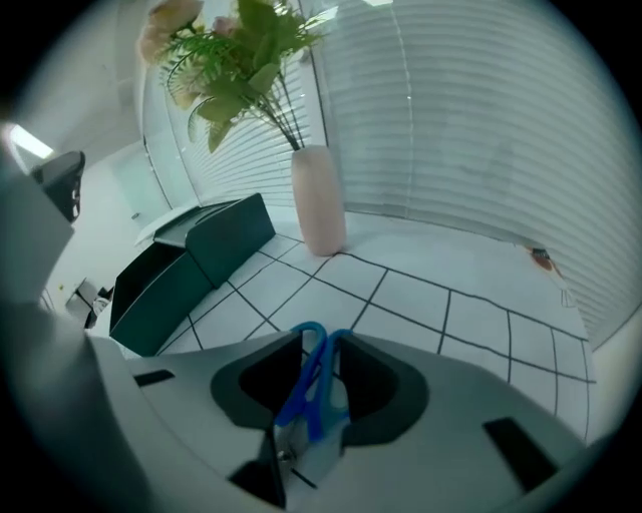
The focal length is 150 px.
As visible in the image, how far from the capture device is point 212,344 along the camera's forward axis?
0.121m

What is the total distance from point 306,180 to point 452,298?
7.42 inches

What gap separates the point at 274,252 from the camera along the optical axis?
0.229 metres

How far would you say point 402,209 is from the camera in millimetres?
278

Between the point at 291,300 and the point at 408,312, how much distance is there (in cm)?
11.3

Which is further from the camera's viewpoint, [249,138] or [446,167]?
[249,138]

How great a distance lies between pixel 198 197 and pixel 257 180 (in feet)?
2.719

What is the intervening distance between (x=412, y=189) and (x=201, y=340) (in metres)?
0.387

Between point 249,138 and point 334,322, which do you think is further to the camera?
point 249,138

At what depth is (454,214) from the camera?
22.3 centimetres

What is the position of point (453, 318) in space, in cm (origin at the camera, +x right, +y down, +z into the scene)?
(11.7, 5.4, 10.4)

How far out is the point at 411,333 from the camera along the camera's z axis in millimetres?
104

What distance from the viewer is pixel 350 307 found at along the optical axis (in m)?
0.134

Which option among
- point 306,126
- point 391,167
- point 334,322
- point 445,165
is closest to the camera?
point 334,322

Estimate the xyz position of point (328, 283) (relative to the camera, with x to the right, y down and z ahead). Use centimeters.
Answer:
(0.7, 2.8, 16.3)

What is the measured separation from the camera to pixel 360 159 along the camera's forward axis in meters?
0.266

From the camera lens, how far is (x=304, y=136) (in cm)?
29.7

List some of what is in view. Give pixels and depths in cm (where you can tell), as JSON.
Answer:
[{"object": "blue-handled scissors", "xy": [302, 386]}, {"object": "dark green container", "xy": [192, 266], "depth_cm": 15.1}, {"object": "white gridded desk", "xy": [421, 302], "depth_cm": 12.5}]
